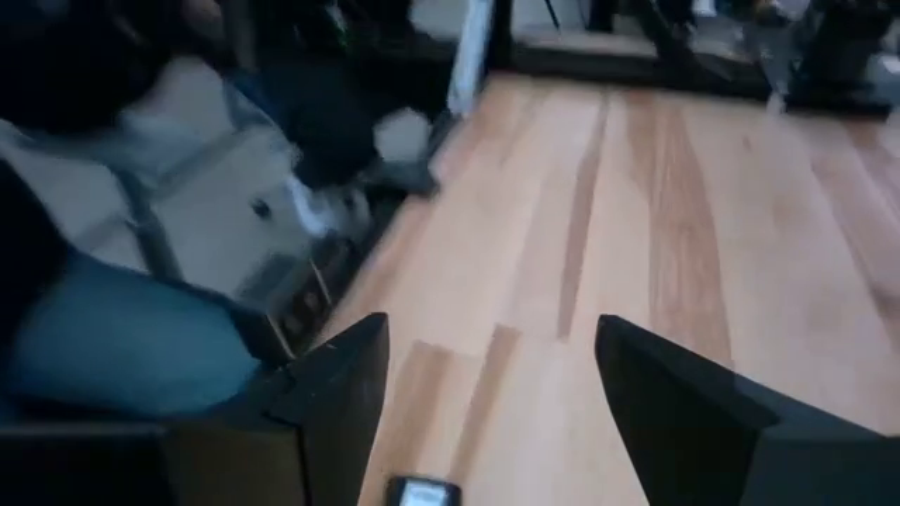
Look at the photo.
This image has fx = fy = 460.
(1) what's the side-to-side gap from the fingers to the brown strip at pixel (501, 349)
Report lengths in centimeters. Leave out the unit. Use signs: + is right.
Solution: +1.8
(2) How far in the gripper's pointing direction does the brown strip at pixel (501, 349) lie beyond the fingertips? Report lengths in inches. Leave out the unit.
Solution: 5.3
